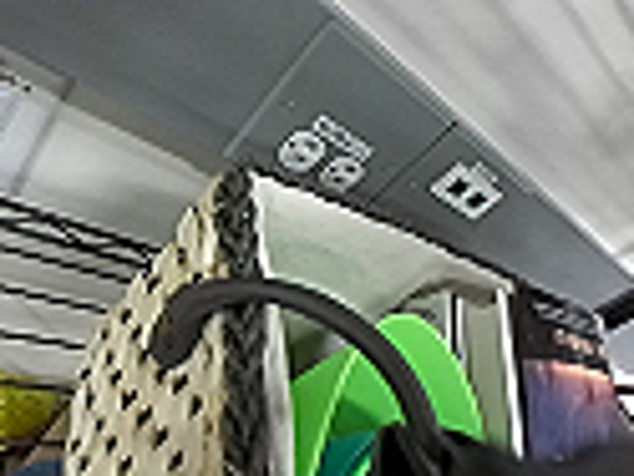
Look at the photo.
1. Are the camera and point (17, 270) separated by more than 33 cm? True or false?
True.
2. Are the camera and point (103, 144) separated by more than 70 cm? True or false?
False.
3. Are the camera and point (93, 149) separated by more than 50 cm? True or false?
False.
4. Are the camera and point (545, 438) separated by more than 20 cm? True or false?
True.
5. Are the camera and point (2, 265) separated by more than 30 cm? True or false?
True.
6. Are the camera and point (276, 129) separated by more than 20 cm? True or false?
True.
